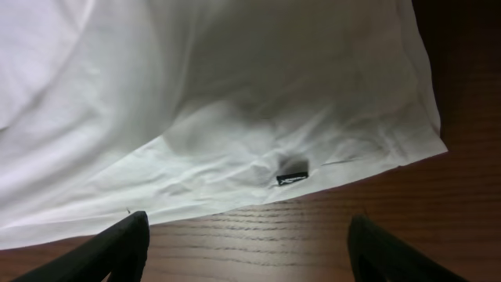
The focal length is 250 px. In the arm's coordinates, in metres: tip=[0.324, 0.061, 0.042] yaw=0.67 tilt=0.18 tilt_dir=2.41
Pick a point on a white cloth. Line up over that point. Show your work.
White cloth: pixel (178, 99)
Going straight down, the gripper lands at: (251, 175)
Error right in the image ~ -0.041 m
Error up in the image ~ 0.044 m
Image right, in the arm's axes = (cos(yaw), sin(yaw)) = (cos(0.67), sin(0.67)) = (0.784, 0.621)
Image up, in the arm's axes = (-sin(yaw), cos(yaw)) = (-0.621, 0.784)
Move = error right * image right + error up * image up = -0.041 * (0.784, 0.621) + 0.044 * (-0.621, 0.784) = (-0.059, 0.009) m
New position = tip + move = (0.324, 0.061) + (-0.059, 0.009) = (0.265, 0.070) m
Distance to move = sqrt((-0.059)**2 + 0.009**2) = 0.060 m
Lined up to begin with (within 0.02 m)? 0.060 >= 0.02, so no
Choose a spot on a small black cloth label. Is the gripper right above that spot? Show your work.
Small black cloth label: pixel (286, 179)
Going straight down, the gripper lands at: (251, 175)
Error right in the image ~ 0.020 m
Error up in the image ~ -0.002 m
Image right, in the arm's axes = (cos(yaw), sin(yaw)) = (cos(0.67), sin(0.67)) = (0.784, 0.621)
Image up, in the arm's axes = (-sin(yaw), cos(yaw)) = (-0.621, 0.784)
Move = error right * image right + error up * image up = 0.020 * (0.784, 0.621) + (-0.002) * (-0.621, 0.784) = (0.017, 0.011) m
New position = tip + move = (0.324, 0.061) + (0.017, 0.011) = (0.341, 0.072) m
Distance to move = sqrt(0.017**2 + 0.011**2) = 0.02025 m
Lined up (within 0.02 m)? 0.02025 >= 0.02, so no
